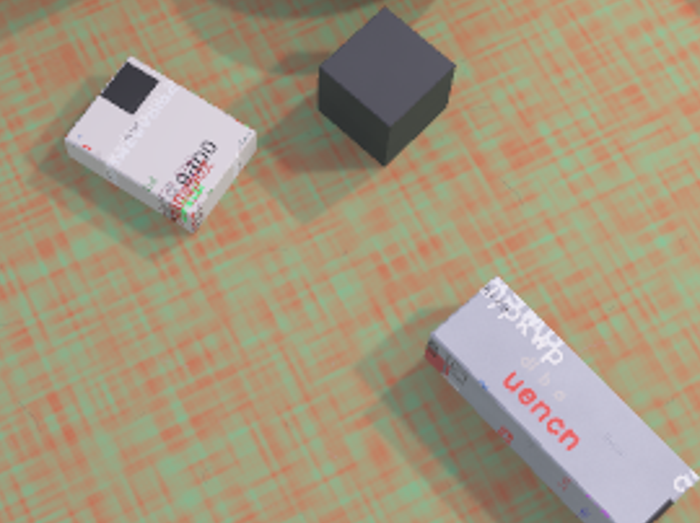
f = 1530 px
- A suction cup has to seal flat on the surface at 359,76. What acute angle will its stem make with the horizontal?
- approx. 89 degrees
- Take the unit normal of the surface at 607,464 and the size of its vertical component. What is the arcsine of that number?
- approx. 90 degrees
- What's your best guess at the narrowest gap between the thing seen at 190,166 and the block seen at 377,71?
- approx. 29 mm
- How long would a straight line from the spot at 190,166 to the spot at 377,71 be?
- approx. 77 mm
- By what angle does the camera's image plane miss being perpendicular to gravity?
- approx. 21 degrees
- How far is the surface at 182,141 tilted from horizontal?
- approx. 0 degrees
